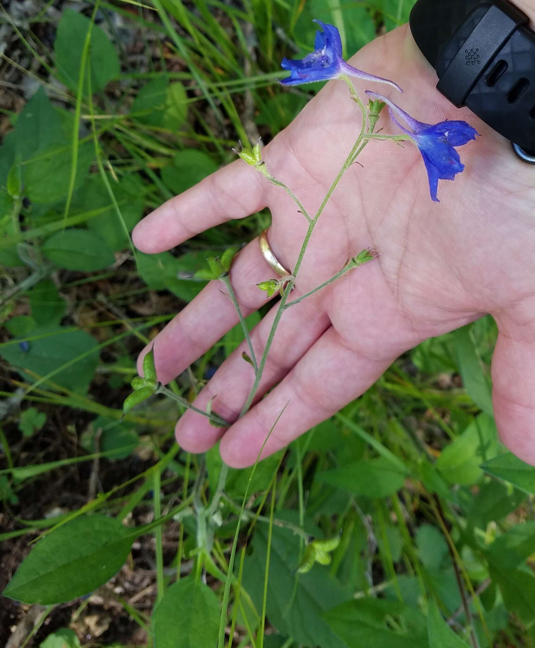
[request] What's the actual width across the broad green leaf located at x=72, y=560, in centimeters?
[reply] The physical width of the broad green leaf located at x=72, y=560 comes out to 3.0 centimeters.
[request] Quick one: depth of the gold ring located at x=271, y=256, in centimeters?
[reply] The camera sees the gold ring located at x=271, y=256 at a depth of 32.4 centimeters.
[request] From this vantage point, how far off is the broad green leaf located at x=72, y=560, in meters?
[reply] The depth of the broad green leaf located at x=72, y=560 is 0.299 meters.
